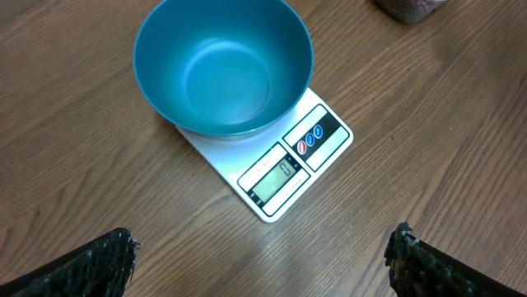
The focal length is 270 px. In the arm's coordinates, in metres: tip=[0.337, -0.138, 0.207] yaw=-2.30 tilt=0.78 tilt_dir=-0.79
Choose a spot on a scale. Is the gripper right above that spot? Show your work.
Scale: at (287, 173)
Going straight down, the gripper lands at: (252, 240)
Gap right in the picture ≈ 0.039 m
Gap up in the picture ≈ 0.074 m
Picture right, in the arm's axes = (cos(yaw), sin(yaw)) = (cos(-2.30), sin(-2.30)) = (-0.666, -0.746)
Picture up, in the arm's axes = (-sin(yaw), cos(yaw)) = (0.746, -0.666)
Move = gap right × picture right + gap up × picture up = 0.039 × (-0.666, -0.746) + 0.074 × (0.746, -0.666) = (0.029, -0.078) m
New position = tip + move = (0.337, -0.138) + (0.029, -0.078) = (0.366, -0.216) m
Distance to move = √(0.029² + (-0.078)²) = 0.083 m
Lined up (within 0.02 m)? 0.083 ≥ 0.02, so no
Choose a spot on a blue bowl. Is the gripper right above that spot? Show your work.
Blue bowl: at (222, 67)
Going straight down, the gripper lands at: (252, 240)
Gap right in the picture ≈ -0.040 m
Gap up in the picture ≈ 0.191 m
Picture right, in the arm's axes = (cos(yaw), sin(yaw)) = (cos(-2.30), sin(-2.30)) = (-0.666, -0.746)
Picture up, in the arm's axes = (-sin(yaw), cos(yaw)) = (0.746, -0.666)
Move = gap right × picture right + gap up × picture up = -0.040 × (-0.666, -0.746) + 0.191 × (0.746, -0.666) = (0.169, -0.097) m
New position = tip + move = (0.337, -0.138) + (0.169, -0.097) = (0.506, -0.235) m
Distance to move = √(0.169² + (-0.097)²) = 0.195 m
Lined up (within 0.02 m)? 0.195 ≥ 0.02, so no
